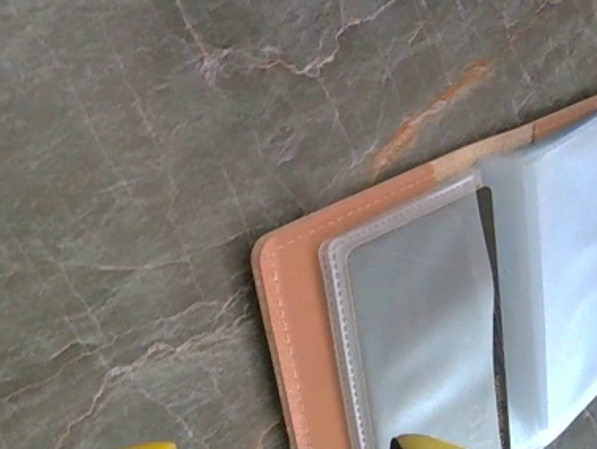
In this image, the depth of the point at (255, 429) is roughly 14 cm.
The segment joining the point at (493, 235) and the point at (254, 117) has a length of 8 cm.
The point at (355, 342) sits 14 cm from the camera.
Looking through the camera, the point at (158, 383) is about 12 cm away.
